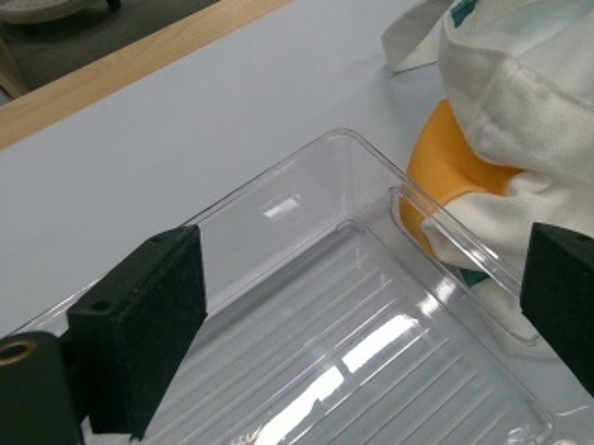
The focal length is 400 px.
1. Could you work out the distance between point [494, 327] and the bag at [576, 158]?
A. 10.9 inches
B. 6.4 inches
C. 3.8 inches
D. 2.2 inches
C
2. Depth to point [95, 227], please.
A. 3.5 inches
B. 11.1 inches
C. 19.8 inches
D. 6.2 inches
B
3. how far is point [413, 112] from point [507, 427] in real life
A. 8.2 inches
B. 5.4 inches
A
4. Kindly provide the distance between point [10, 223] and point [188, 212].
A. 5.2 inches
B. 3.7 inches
A
